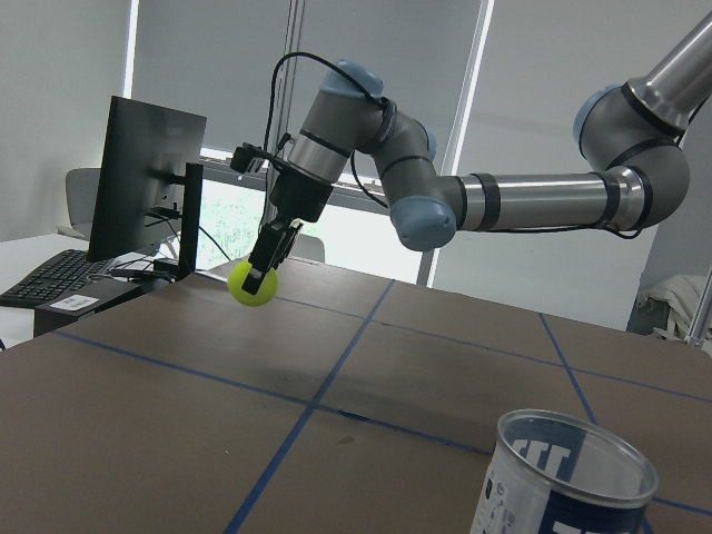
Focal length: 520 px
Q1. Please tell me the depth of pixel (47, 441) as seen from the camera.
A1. Approx. 47.7 centimetres

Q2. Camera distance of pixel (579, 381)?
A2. Approx. 87.8 centimetres

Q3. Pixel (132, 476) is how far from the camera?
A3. Approx. 45.5 centimetres

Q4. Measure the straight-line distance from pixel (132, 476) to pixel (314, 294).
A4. Approx. 61.0 centimetres

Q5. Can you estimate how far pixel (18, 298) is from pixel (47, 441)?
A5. Approx. 56.9 centimetres

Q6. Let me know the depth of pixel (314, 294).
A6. Approx. 103.9 centimetres

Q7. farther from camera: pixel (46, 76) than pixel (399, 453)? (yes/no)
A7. Yes

